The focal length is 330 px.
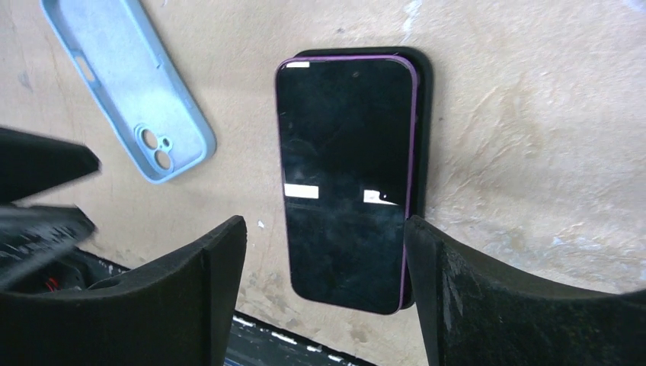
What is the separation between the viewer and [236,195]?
9.29 inches

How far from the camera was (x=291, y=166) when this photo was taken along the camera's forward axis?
0.596 feet

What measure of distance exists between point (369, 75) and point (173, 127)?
0.495 ft

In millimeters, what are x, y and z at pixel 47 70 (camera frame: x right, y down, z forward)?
(-231, -97, 269)

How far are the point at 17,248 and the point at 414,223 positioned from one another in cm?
14.5

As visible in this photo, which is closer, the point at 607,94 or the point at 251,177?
the point at 607,94

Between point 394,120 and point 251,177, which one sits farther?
point 251,177

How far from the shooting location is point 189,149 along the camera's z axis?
0.765 ft

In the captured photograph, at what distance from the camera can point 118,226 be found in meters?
0.315

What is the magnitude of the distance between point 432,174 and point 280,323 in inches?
7.06

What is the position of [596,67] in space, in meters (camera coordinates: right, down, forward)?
(0.107, -0.048, 0.130)

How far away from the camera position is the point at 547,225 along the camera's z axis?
161mm

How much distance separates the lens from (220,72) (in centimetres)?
20.2

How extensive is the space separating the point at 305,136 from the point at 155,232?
19.8 cm

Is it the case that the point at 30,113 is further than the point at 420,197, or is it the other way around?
the point at 30,113

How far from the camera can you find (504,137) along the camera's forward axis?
15.3 cm

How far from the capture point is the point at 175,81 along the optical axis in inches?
8.18

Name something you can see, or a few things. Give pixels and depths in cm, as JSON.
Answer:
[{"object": "phone", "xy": [342, 183], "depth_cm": 17.5}, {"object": "black slab", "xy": [423, 137], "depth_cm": 15.9}]
